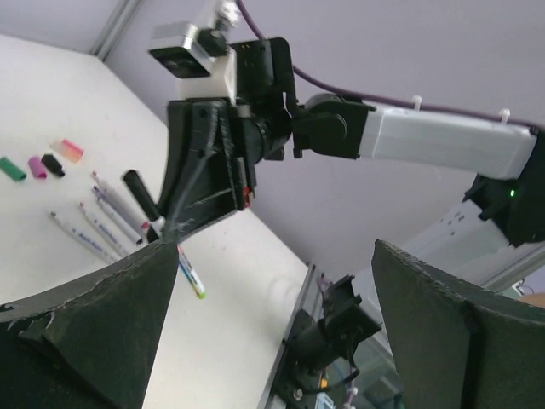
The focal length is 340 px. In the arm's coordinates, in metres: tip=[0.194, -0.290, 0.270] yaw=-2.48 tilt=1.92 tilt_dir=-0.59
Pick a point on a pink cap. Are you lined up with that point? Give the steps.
Pink cap: pixel (35, 162)
Spot straight below the gripper: below the picture
Gap right in the picture ≈ -0.206 m
Gap up in the picture ≈ 0.266 m
Picture right, in the arm's axes = (cos(yaw), sin(yaw)) = (cos(-2.48), sin(-2.48)) = (-0.789, -0.614)
Picture up, in the arm's axes = (-sin(yaw), cos(yaw)) = (0.614, -0.789)
Move = gap right × picture right + gap up × picture up = -0.206 × (-0.789, -0.614) + 0.266 × (0.614, -0.789) = (0.326, -0.083) m
New position = tip + move = (0.194, -0.290) + (0.326, -0.083) = (0.520, -0.373) m
Distance to move = √(0.326² + (-0.083)²) = 0.336 m
Lined up (within 0.02 m)? 0.336 ≥ 0.02, so no
